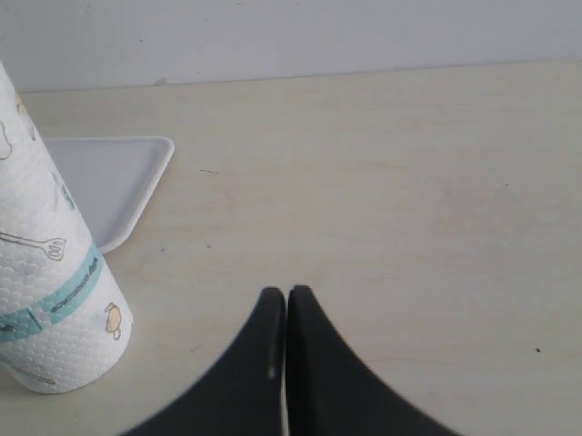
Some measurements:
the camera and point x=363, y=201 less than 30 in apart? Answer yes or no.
yes

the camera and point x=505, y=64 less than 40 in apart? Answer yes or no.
yes

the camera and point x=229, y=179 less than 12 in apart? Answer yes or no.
no

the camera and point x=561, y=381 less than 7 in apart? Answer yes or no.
no

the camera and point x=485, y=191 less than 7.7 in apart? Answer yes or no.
no

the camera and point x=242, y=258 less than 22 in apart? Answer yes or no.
yes

